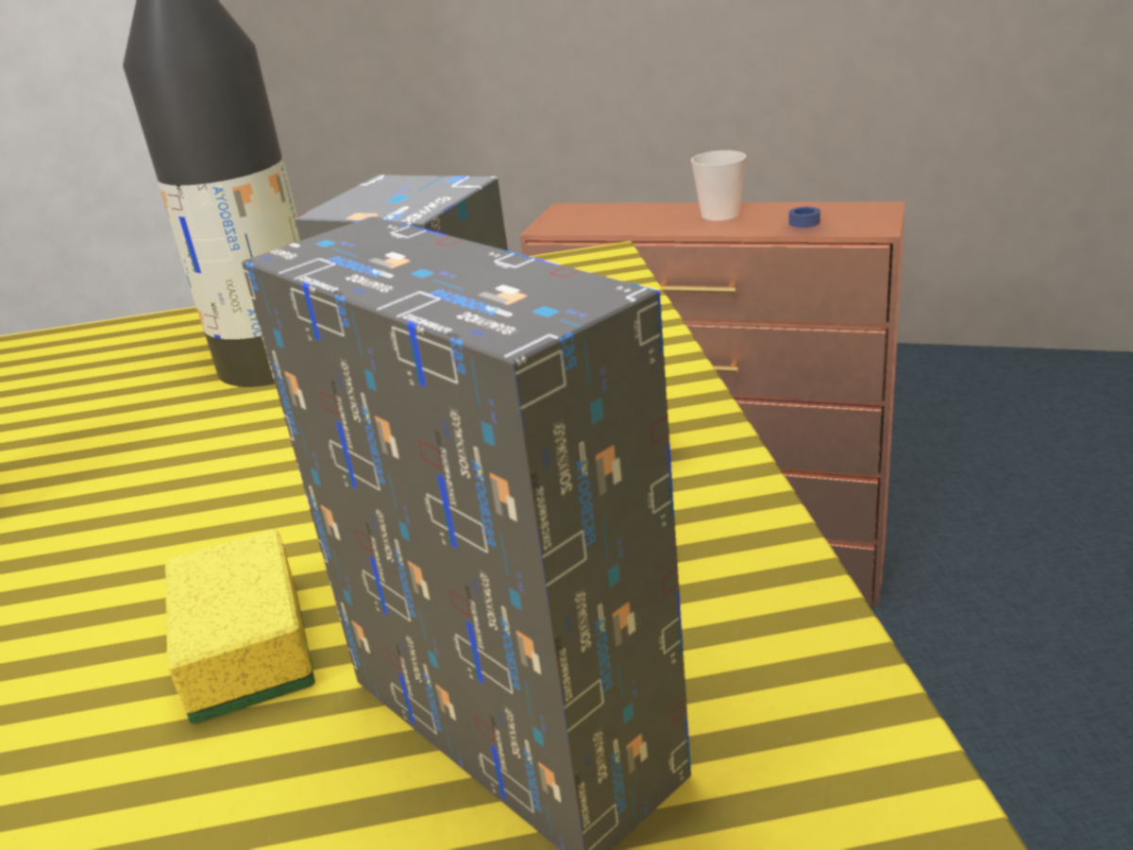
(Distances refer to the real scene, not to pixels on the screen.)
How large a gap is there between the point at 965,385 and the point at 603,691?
8.113 ft

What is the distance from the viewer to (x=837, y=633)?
45.5cm

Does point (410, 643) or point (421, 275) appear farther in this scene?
point (410, 643)

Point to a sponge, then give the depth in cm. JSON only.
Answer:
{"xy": [234, 627], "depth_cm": 44.8}

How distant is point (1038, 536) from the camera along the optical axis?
201.0cm

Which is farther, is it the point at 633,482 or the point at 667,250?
the point at 667,250

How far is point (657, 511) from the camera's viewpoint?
32.6 cm

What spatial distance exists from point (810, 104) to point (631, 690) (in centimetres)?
251.1

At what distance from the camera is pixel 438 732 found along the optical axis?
0.410 m

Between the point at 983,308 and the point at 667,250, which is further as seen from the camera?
the point at 983,308

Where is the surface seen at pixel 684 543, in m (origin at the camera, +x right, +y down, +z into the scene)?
(0.062, 0.062, 0.527)

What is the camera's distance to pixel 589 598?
1.029 feet

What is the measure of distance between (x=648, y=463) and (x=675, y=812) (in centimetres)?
15.0

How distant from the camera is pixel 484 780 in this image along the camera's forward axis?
395 mm

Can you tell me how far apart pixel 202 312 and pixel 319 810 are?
17.73 inches

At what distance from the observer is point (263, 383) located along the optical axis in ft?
2.479

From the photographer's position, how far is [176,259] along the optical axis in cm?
164.1

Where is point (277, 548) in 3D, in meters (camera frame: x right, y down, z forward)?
(-0.144, 0.061, 0.499)
